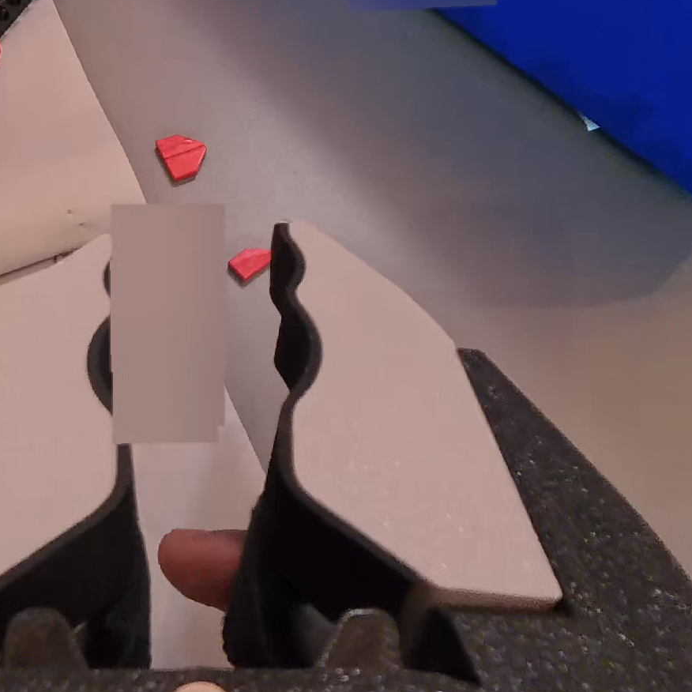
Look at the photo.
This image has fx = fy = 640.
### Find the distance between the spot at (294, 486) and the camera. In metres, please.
0.075 m.

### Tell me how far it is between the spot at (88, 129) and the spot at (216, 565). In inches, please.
5.4 in.

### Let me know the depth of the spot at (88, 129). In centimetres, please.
18.9 cm.

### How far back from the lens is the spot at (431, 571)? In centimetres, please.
7.0 cm.

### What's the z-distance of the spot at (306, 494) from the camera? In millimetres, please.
74 mm.

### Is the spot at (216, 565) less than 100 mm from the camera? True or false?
False.

